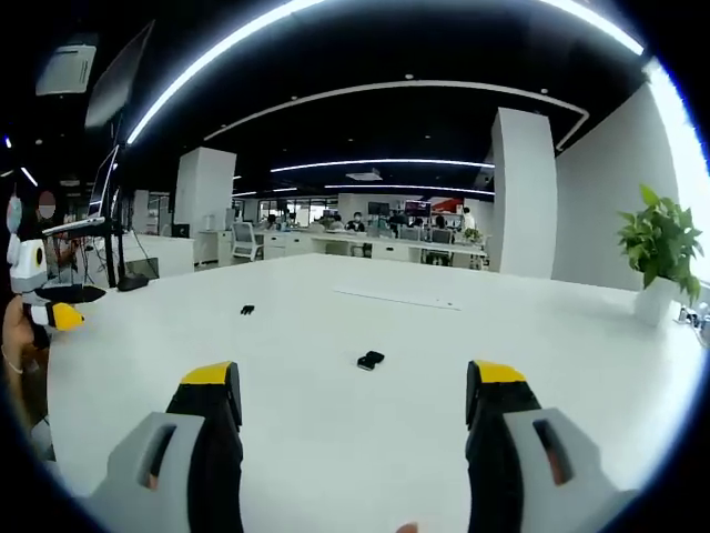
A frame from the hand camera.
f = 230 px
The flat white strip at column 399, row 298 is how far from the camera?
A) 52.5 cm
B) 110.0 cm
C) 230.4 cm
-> A) 52.5 cm
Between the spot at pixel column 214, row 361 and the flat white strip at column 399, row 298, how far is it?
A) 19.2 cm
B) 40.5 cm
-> B) 40.5 cm
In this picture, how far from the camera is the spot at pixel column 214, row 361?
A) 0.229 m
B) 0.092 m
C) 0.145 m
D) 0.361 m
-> A) 0.229 m
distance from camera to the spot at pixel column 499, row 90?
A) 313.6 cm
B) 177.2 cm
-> B) 177.2 cm
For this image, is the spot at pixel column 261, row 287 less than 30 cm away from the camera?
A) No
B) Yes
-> A) No
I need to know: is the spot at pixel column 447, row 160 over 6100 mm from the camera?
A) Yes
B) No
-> B) No
